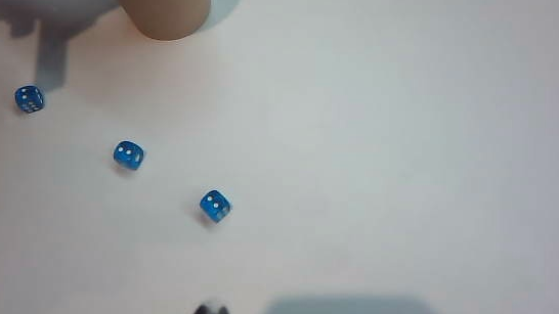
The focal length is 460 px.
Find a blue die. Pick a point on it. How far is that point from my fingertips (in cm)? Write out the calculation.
Where the fingertips would meet: pixel (212, 307), depth ≈ 9.6 cm
Blue die: pixel (214, 204), depth ≈ 23.3 cm
Ahead = object depth − fingertip depth = 23.3 − 9.6 = 13.7 cm
Right of the fingertips ≈ -1.2 cm
Down from the fingertips ≈ 0.2 cm
Straight-line distance = √(ahead² + right² + down²) = √(13.7² + (-1.2)² + 0.2²) = 13.8 cm
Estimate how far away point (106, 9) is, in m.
0.32
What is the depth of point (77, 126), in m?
0.28
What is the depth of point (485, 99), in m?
0.26
